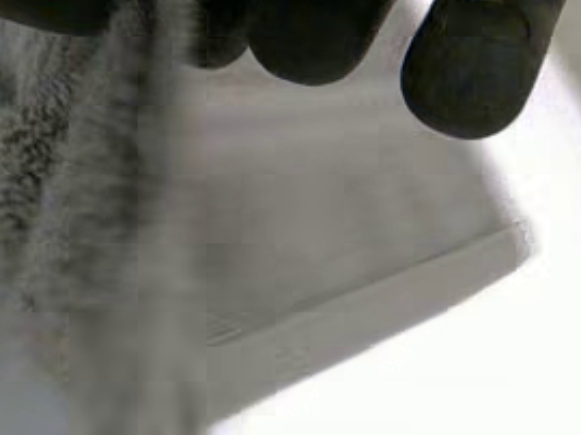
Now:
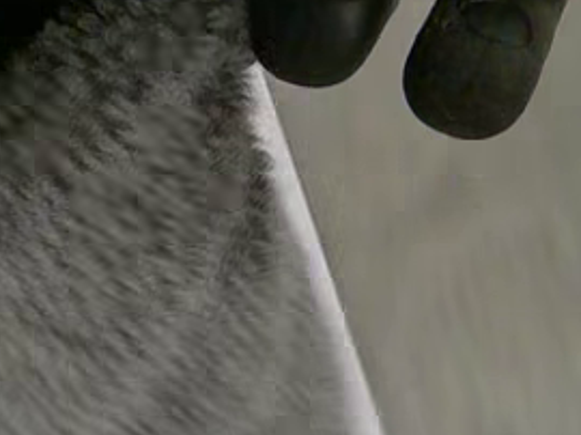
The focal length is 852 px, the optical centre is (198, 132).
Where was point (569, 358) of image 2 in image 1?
out of view
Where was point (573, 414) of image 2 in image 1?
out of view
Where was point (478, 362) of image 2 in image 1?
out of view
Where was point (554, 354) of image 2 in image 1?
out of view
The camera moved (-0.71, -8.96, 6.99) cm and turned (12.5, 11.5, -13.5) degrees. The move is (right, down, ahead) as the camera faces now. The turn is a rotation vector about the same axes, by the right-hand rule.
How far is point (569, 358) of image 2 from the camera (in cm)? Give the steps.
Match in image 1: out of view, so can't triangulate
Depth by eye ≈ 55.7 cm
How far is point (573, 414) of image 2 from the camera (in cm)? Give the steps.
Match in image 1: out of view, so can't triangulate
Depth by eye ≈ 55.0 cm
